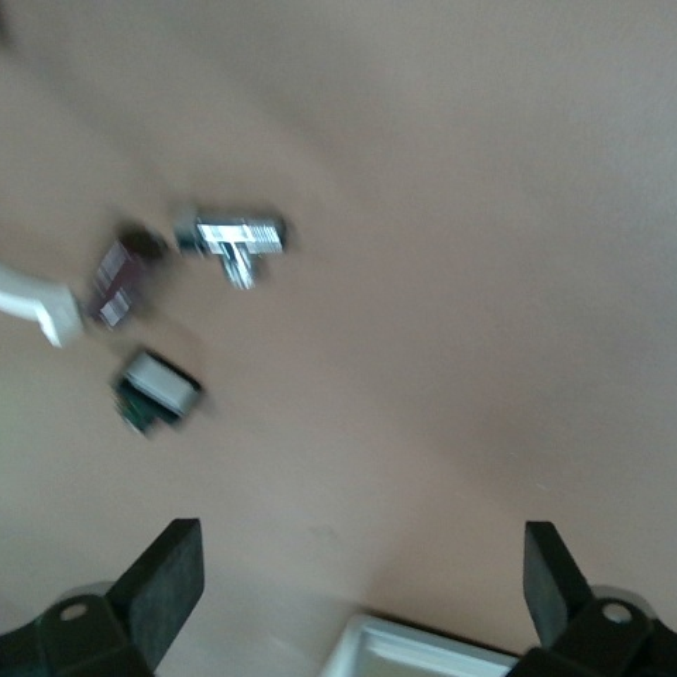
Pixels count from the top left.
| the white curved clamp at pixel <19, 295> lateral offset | 224 millimetres to the left. |
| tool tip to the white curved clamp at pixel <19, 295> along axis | 177 millimetres. |
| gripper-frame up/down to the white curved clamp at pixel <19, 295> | 77 millimetres up. |
